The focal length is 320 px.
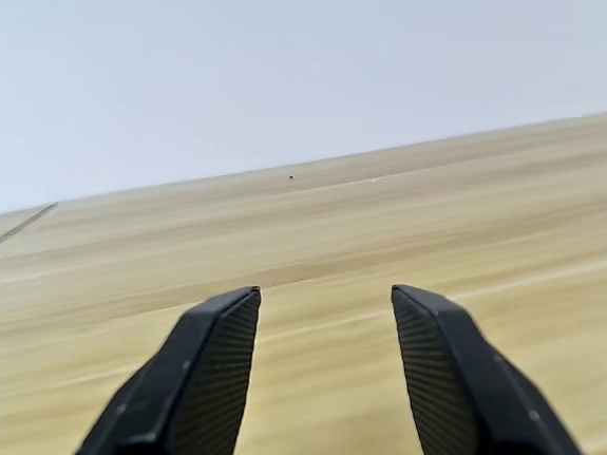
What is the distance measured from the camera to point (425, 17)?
447 millimetres

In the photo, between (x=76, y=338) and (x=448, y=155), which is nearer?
(x=76, y=338)

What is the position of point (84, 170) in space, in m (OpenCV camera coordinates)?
(-0.307, -0.079, 0.473)

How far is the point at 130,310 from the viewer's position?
257 mm

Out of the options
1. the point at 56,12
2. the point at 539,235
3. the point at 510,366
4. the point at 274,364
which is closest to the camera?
the point at 510,366

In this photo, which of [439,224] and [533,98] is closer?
[439,224]

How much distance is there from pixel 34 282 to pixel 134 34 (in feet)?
1.000

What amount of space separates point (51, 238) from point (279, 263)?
0.336m

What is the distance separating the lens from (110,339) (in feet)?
0.753

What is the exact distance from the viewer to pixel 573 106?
1.725 ft

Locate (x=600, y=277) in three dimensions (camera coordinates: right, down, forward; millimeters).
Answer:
(202, 34, 207)

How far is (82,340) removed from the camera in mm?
234

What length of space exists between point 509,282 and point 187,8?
45.0 cm

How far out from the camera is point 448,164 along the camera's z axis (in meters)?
0.449

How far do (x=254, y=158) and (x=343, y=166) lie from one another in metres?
0.136

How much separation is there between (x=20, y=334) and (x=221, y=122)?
0.332 metres

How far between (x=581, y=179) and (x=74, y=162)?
639 mm

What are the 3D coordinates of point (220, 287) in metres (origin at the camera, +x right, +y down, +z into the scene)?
(-0.070, 0.051, 0.266)

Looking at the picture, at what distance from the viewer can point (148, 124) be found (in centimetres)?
45.5

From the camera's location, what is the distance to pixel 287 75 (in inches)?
17.92

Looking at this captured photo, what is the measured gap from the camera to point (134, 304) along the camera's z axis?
26.4 cm

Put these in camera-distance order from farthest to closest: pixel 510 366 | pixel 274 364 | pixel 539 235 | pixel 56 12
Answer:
1. pixel 56 12
2. pixel 539 235
3. pixel 274 364
4. pixel 510 366

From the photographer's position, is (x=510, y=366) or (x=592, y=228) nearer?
(x=510, y=366)
